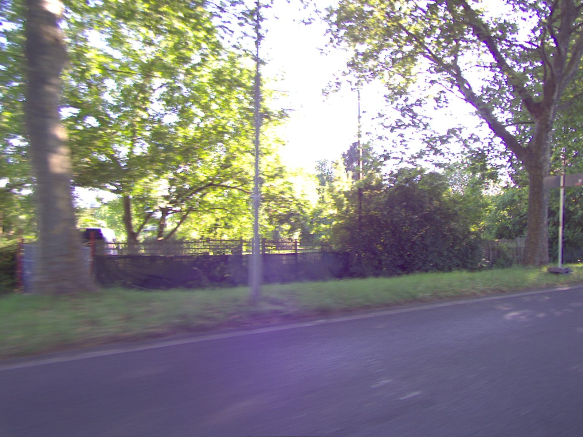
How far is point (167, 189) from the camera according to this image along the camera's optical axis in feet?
41.0

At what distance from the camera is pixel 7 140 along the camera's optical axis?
9.88 metres

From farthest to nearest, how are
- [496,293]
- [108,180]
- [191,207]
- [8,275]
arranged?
[191,207], [8,275], [108,180], [496,293]

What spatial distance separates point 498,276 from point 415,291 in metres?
3.46

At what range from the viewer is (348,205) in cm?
1859

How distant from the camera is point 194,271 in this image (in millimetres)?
13761

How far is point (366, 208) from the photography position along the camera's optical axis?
53.2 ft

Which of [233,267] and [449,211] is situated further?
[449,211]

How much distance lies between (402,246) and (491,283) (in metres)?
9.01

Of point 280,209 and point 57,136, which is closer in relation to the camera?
point 57,136

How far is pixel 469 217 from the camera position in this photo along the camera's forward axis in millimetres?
19736

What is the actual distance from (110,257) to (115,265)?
31cm

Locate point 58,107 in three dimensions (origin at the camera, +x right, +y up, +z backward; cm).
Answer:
(-382, 175, -590)

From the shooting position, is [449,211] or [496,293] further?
[449,211]

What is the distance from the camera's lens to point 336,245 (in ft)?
55.9

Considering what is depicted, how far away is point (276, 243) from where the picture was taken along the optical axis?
615 inches

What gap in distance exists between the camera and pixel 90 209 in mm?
9672

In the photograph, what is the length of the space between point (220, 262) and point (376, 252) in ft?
24.0

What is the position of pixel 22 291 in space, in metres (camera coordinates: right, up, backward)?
(-10.18, -2.66, -13.57)

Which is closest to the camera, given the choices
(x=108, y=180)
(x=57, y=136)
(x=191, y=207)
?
(x=57, y=136)

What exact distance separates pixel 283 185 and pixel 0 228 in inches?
549

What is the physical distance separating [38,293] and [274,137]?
10383 millimetres

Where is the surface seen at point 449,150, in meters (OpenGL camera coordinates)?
(6.85, 2.82, -15.61)
